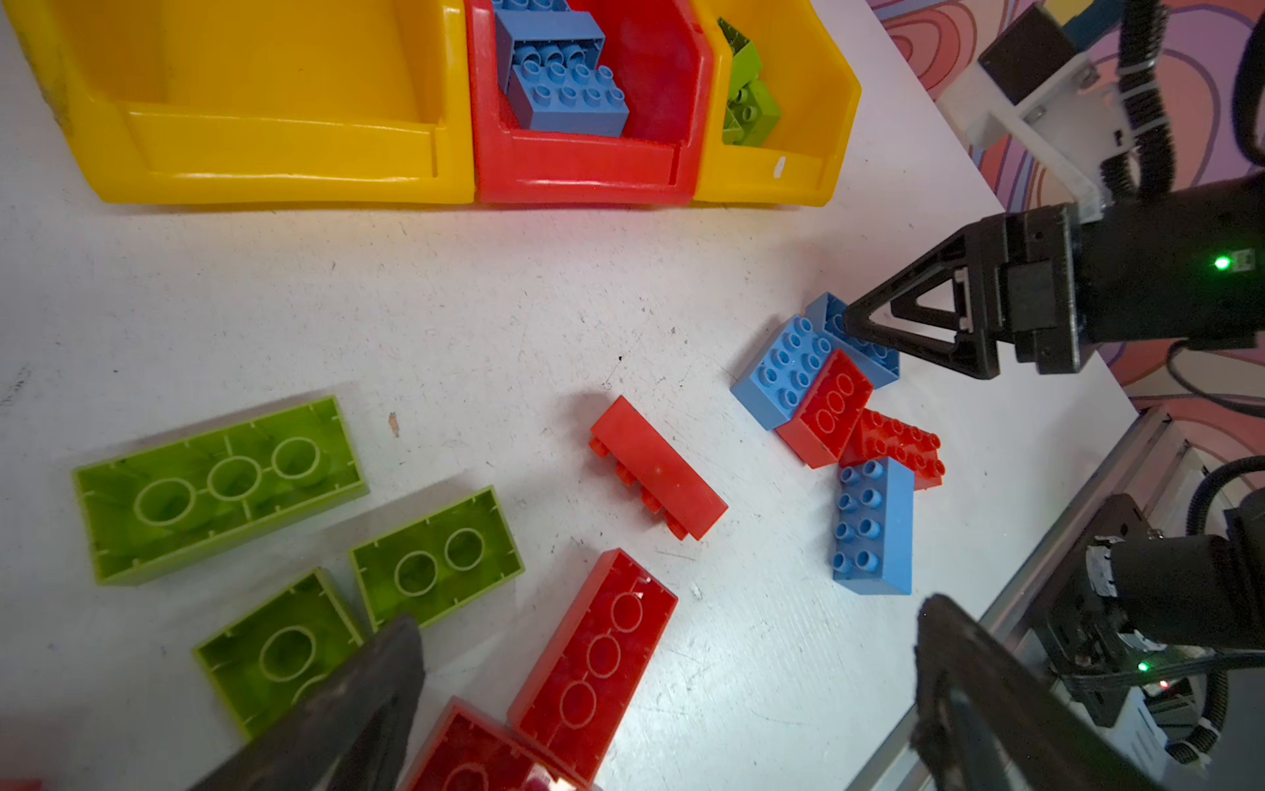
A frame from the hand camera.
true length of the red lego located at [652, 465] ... 63 mm
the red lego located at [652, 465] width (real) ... 19 mm
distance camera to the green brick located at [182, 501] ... 133 mm
